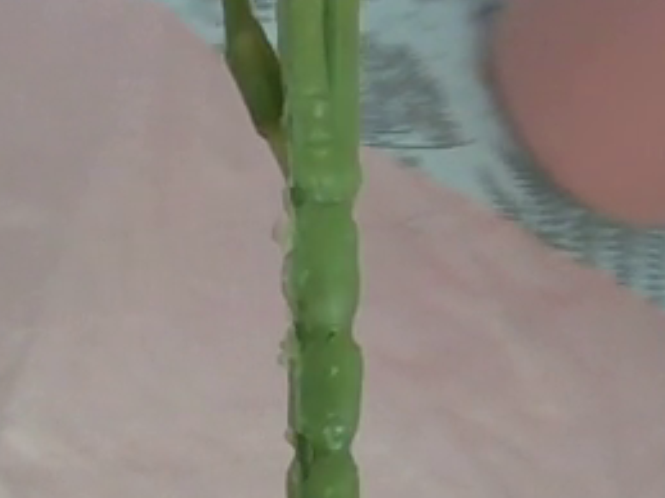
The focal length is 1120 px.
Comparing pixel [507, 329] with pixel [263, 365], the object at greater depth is pixel [507, 329].
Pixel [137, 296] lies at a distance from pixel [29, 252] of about 35mm.
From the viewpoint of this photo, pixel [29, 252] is 320mm away.
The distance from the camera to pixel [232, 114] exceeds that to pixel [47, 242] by 54mm.
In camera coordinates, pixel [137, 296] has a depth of 335mm.
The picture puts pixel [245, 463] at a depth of 335mm.
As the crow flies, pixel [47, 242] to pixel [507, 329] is 176mm.
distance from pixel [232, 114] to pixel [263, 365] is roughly 88mm
